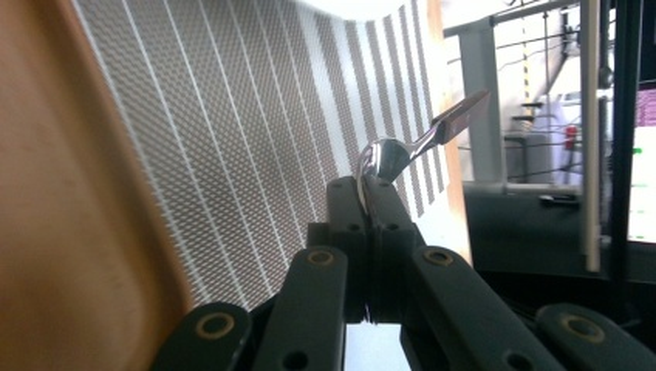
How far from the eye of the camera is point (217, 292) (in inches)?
4.88

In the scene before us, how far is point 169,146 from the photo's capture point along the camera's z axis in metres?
0.108

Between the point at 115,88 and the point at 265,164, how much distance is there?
0.059 m

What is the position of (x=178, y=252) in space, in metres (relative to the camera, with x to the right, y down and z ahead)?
(-0.049, 0.022, 0.111)

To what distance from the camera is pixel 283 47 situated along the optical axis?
0.143 meters

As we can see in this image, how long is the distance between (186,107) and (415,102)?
174mm

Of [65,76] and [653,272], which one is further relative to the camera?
[653,272]

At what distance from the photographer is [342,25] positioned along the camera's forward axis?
174 millimetres

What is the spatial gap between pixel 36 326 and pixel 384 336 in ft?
0.625

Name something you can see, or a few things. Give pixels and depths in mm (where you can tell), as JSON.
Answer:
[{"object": "metal spoon", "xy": [384, 159]}, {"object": "striped placemat", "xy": [232, 139], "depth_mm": 126}]

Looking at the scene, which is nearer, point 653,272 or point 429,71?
point 429,71

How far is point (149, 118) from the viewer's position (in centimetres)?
10.3

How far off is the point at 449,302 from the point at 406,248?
0.077ft

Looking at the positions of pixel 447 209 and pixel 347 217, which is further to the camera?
pixel 447 209

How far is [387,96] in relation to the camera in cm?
21.2

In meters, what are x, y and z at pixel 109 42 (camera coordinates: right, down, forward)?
(-0.061, -0.040, 0.093)

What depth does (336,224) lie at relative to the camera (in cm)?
8.5

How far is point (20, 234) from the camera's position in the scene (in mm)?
78
